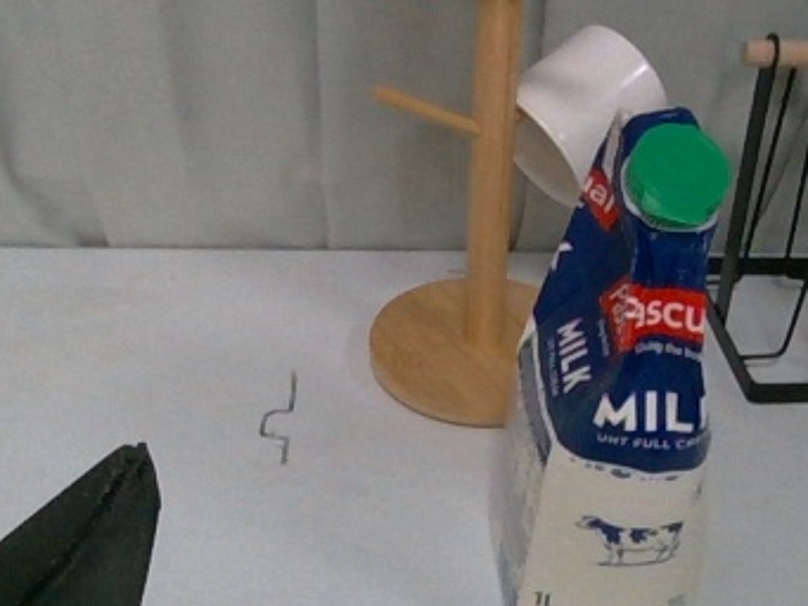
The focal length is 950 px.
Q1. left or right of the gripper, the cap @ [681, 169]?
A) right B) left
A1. A

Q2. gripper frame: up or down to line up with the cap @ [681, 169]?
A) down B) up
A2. A

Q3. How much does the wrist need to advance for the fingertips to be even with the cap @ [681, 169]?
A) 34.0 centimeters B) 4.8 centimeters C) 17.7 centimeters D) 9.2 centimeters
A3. C

